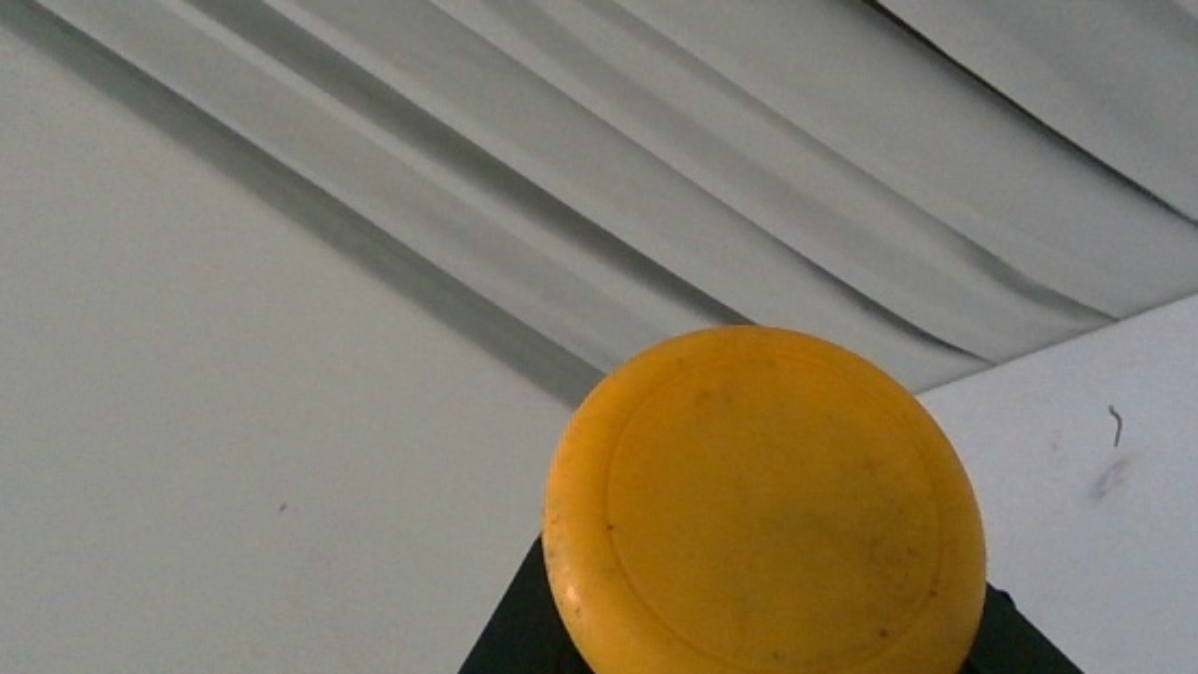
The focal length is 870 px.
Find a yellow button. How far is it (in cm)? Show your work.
Pixel: (763, 529)
Opposite edges: (544, 545), (982, 545)
Span in the image = 982 − 544 = 438 px
Real span ≈ 3.5 cm
Depth = focal length × real span ÷ span in the image = 870 × 3.5 ÷ 438 = 7.0 cm
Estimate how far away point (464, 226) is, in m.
0.828
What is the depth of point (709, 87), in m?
0.529
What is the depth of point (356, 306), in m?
0.926
